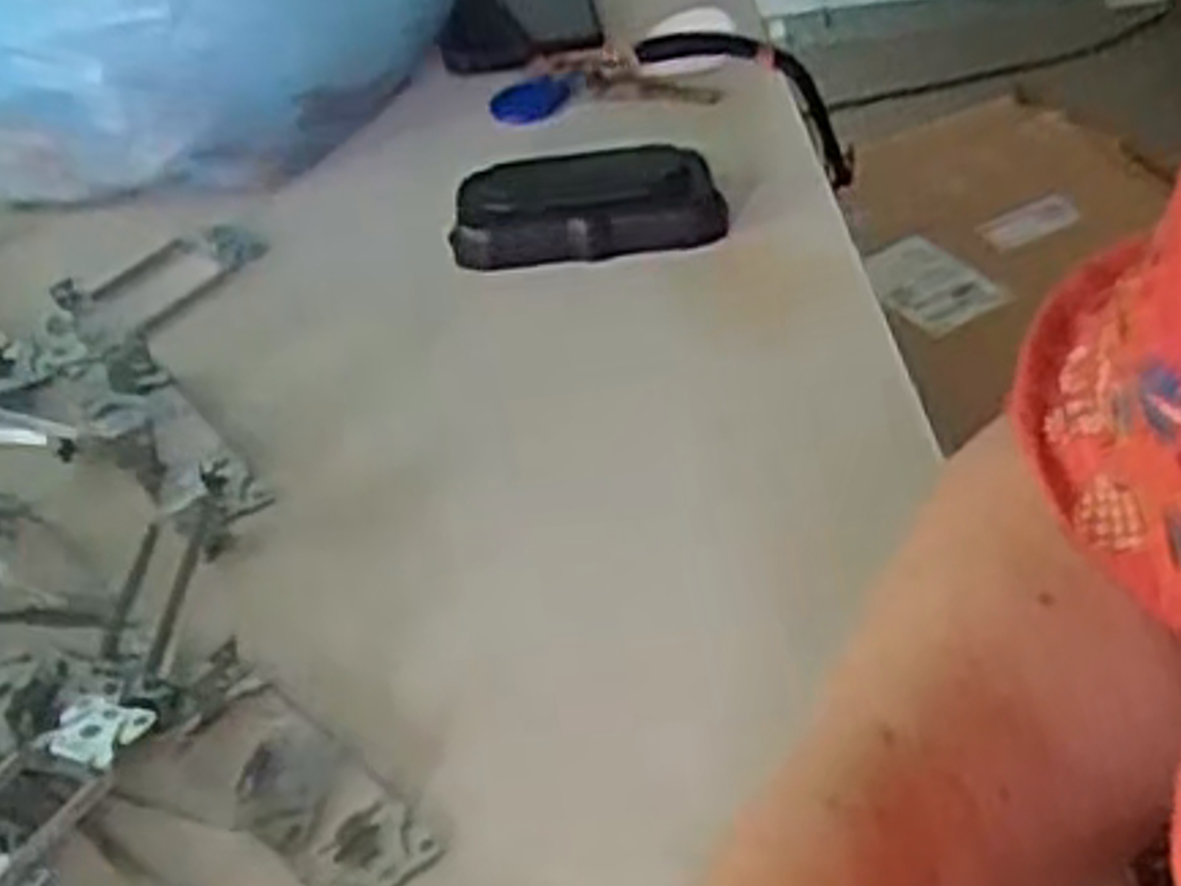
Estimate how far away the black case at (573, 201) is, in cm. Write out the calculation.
Edge pixels: (449, 234), (726, 201)
Real size ≈ 11.4 cm
Size in pixels = √((726 - 449)² + (234 - 201)²) = 279 px
Focal length ≈ 1560 px
Distance from the camera = focal length · real size / size in pixels = 1560 · 11.4 / 279 = 63.7 cm
